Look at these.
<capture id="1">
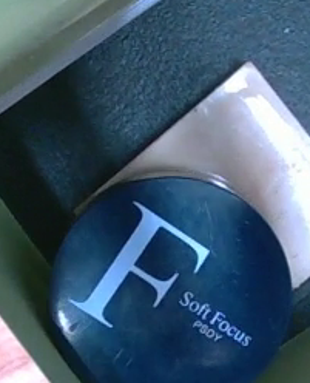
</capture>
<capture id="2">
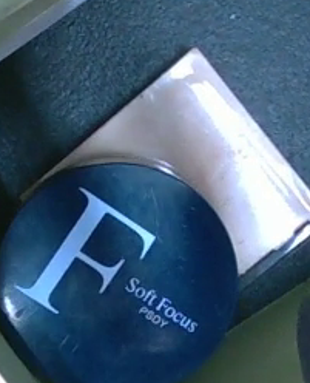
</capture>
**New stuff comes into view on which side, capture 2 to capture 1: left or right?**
left

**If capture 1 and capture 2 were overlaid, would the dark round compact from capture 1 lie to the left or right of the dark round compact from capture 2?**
right

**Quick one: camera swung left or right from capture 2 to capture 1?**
left

